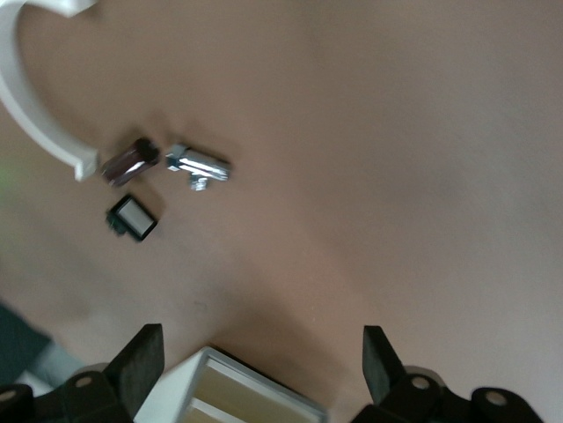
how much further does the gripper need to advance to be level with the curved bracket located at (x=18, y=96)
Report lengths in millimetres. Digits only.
184
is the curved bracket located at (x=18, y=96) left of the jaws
yes
